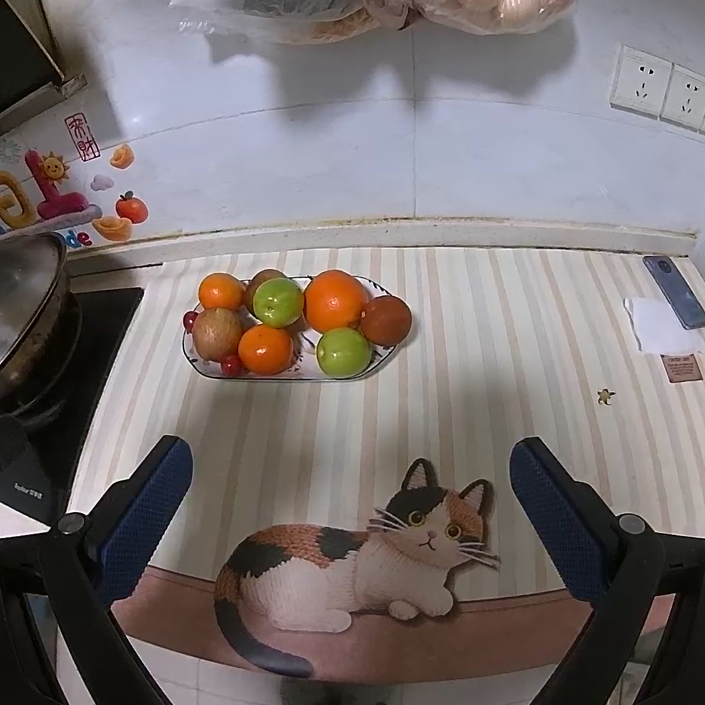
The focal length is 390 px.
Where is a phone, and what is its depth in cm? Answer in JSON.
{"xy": [675, 290], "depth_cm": 47.3}
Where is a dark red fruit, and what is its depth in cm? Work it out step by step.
Position in the image: (386, 320)
Edge pixels: (377, 345), (396, 297)
Size in pixels = √((396 - 377)² + (345 - 297)²) = 52 px
True size ≈ 5.5 cm
Depth = focal length × true size / size in pixels = 390 × 5.5 / 52 = 41.2 cm
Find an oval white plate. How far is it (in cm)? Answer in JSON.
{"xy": [200, 365], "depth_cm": 45.3}
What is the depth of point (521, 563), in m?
0.30
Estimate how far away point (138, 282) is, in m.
0.60
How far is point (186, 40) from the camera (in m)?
0.34
